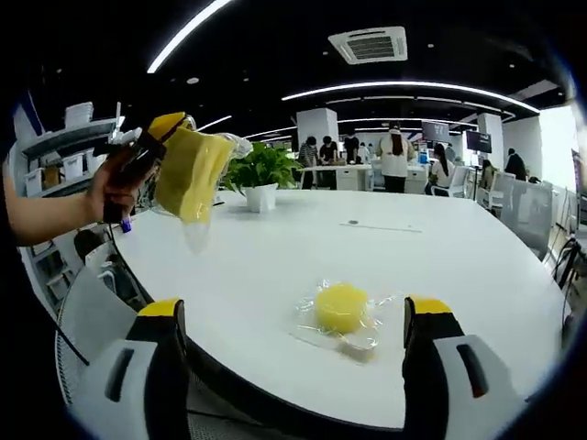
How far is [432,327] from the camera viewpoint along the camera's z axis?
6.4 centimetres

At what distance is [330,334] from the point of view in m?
0.245

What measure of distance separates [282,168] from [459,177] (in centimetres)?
252.0

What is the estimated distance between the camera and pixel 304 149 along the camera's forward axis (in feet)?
13.051

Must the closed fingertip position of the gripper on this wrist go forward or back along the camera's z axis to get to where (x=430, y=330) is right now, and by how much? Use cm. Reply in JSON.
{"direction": "back", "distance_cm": 6.5}

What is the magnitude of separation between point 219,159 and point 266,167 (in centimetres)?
69.9

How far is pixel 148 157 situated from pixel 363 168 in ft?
11.019

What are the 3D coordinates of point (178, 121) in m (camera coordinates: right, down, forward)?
(-0.136, -0.110, 0.174)

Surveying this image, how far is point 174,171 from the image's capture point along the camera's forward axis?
15.4cm

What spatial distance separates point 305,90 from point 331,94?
1113mm

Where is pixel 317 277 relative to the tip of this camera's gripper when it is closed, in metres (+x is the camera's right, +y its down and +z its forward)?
(0.036, 0.073, 0.265)

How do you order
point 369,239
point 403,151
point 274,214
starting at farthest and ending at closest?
point 403,151
point 274,214
point 369,239

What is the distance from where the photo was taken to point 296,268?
0.434 metres

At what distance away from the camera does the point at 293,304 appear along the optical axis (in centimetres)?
31.8

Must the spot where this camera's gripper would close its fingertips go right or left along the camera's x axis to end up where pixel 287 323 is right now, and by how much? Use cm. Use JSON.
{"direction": "left", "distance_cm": 2.4}

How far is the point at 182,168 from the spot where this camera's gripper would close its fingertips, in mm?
151

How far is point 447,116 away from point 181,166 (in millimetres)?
7342

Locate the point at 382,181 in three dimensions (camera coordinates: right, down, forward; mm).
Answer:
(1509, -619, 3099)

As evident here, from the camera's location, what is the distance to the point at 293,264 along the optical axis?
451 mm

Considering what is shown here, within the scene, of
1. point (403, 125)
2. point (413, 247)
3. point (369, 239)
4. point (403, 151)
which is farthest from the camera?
point (403, 125)

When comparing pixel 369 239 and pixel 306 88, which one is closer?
pixel 369 239

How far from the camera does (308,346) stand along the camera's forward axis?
0.227 m

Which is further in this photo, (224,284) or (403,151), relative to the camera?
(403,151)

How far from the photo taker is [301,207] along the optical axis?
36.53 inches

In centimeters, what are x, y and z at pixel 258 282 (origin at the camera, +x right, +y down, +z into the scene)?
(-7.9, 14.1, 38.8)

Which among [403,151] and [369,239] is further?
[403,151]

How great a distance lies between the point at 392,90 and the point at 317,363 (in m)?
5.364
